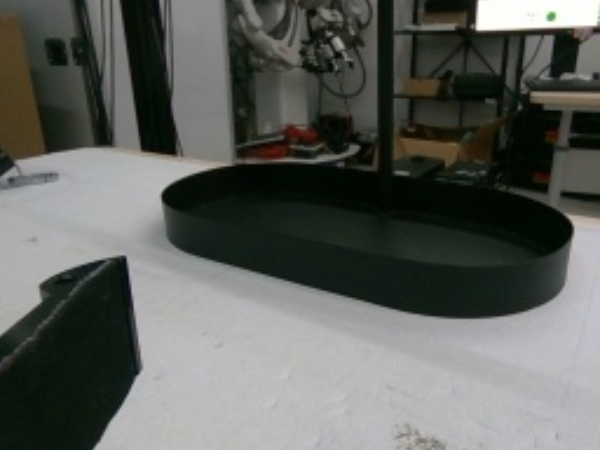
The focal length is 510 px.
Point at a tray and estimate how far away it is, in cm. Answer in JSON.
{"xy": [366, 273], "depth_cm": 27.7}
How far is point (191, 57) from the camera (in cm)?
257.0
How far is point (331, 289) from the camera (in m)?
0.295
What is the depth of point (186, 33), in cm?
250.8
